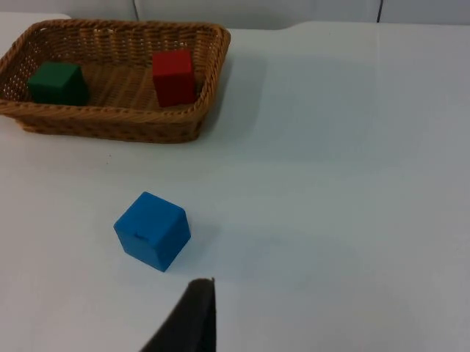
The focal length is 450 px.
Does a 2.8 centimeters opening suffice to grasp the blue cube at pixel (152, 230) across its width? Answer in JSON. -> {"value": false}
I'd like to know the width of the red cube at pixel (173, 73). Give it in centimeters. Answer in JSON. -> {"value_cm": 5.0}
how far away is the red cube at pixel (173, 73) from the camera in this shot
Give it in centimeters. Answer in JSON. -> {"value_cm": 54.8}
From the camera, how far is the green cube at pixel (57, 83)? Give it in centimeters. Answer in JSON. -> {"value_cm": 54.9}
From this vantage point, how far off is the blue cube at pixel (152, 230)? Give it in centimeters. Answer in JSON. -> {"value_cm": 41.6}
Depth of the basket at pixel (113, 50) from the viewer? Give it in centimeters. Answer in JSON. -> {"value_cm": 64.5}
